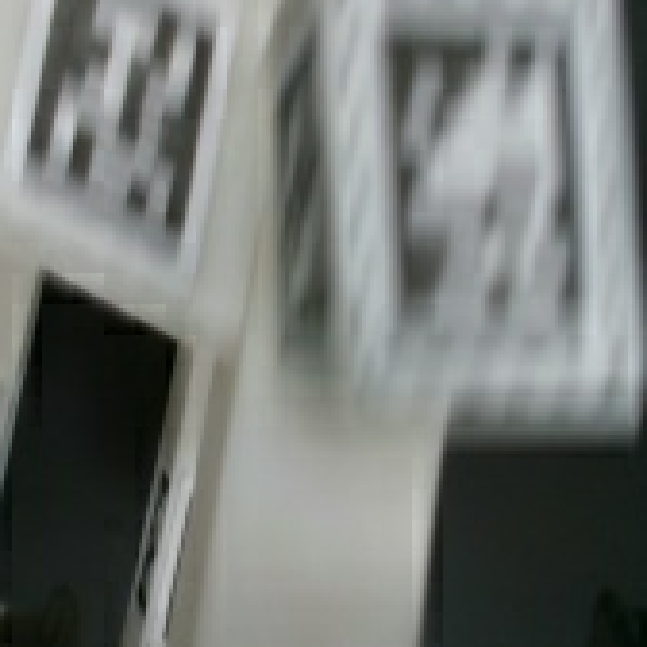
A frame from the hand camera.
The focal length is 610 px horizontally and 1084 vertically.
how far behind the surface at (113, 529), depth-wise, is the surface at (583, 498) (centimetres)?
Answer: 2.8
